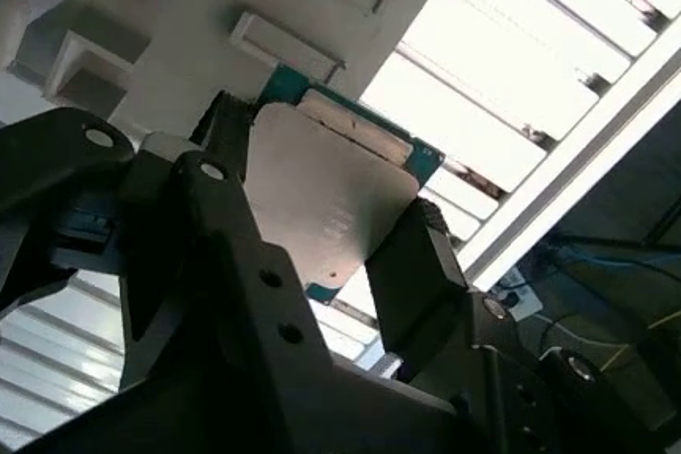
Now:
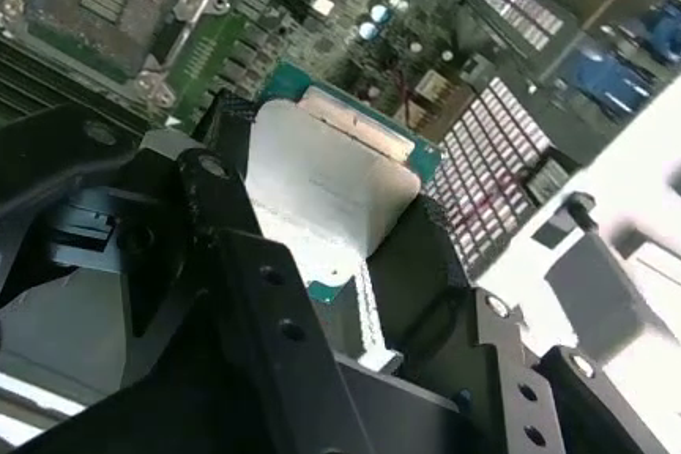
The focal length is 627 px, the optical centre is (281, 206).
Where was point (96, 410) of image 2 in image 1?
on the gripper
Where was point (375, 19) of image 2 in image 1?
out of view
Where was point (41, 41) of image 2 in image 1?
out of view
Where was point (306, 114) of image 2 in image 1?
moved
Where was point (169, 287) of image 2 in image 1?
on the gripper
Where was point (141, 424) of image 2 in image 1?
on the gripper
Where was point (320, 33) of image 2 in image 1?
out of view
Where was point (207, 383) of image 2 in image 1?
on the gripper
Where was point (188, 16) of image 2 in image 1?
out of view
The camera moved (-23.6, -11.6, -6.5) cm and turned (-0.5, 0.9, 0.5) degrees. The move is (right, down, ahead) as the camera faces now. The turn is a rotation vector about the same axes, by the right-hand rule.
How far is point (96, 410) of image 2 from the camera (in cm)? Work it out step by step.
Match in image 1: it moves with the camera, so can't triangulate
Depth by eye ~ 6.9 cm
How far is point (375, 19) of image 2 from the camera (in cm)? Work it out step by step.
Match in image 1: out of view, so can't triangulate
Depth by eye ~ 29.1 cm
